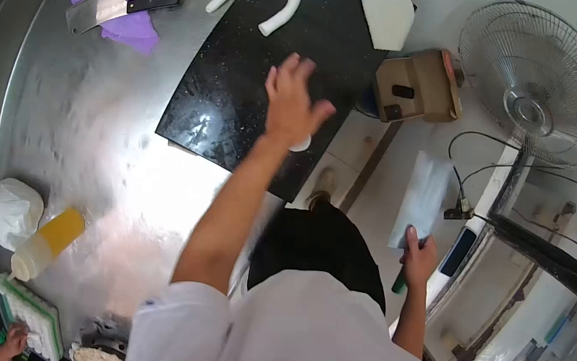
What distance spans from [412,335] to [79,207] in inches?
30.69

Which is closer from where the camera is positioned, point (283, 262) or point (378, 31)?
point (378, 31)

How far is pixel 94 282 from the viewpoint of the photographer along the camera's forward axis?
52.0 centimetres

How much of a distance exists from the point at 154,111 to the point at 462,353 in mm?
1176

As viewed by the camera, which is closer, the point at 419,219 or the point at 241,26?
the point at 241,26

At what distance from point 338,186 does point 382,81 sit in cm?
60.9

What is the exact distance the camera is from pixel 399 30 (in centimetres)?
45.4

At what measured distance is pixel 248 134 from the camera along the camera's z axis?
47.3 cm

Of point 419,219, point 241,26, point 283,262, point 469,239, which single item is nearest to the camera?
point 241,26

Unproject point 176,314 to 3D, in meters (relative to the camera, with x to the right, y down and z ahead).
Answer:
(-0.112, 0.128, 0.214)

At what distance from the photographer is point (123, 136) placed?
45.2 centimetres

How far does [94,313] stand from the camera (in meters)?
0.550

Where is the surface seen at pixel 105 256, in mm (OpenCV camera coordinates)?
(-453, 170, 506)

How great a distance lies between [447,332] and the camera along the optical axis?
2.386 ft

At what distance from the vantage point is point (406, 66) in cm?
100.1

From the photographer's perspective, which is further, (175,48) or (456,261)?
(456,261)

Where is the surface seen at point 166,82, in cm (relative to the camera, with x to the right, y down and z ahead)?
(-23.5, -19.7, 44.4)

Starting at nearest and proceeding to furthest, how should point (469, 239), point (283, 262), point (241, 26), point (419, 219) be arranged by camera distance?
point (241, 26) → point (419, 219) → point (283, 262) → point (469, 239)

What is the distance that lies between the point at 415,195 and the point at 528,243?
1.437ft

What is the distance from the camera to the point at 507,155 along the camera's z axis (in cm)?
64.1

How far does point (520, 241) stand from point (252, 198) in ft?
2.385

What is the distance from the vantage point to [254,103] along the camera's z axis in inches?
18.10

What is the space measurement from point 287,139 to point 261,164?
0.067m
